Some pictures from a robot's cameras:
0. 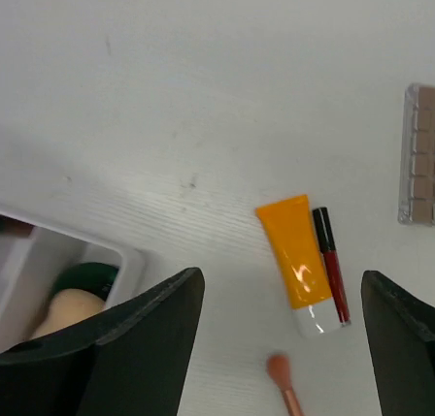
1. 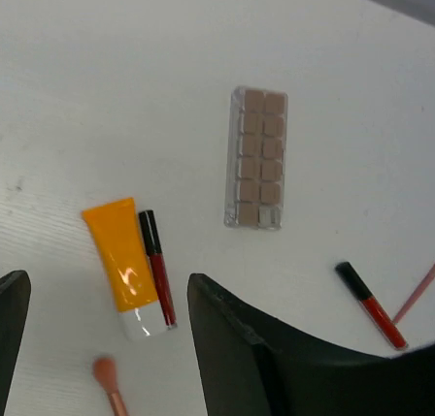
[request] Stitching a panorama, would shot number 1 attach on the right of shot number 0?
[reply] Yes
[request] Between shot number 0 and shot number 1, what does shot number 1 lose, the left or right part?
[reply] Left
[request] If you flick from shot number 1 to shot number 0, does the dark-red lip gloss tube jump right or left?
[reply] Right
